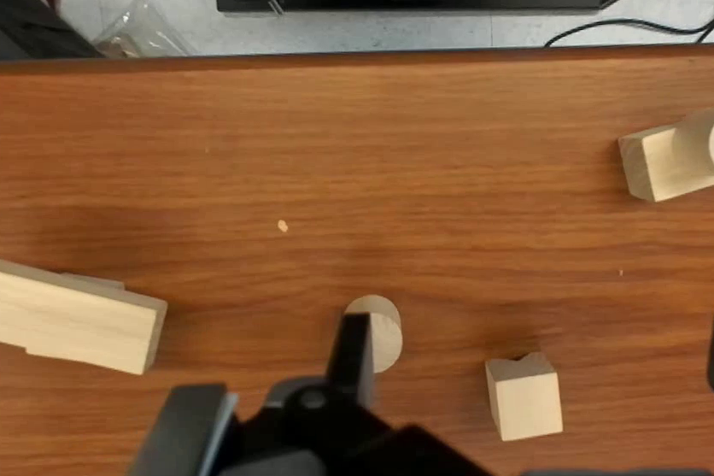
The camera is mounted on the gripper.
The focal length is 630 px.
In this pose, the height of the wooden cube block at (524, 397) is 1.3 in.
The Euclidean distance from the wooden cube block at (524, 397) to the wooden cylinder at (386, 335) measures 3.0 in.
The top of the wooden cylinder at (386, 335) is 1.5 in above the work surface.
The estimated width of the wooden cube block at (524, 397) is 1.3 in.
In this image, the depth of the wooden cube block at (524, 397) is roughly 11.9 in.
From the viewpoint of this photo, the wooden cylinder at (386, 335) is 11.1 in away.
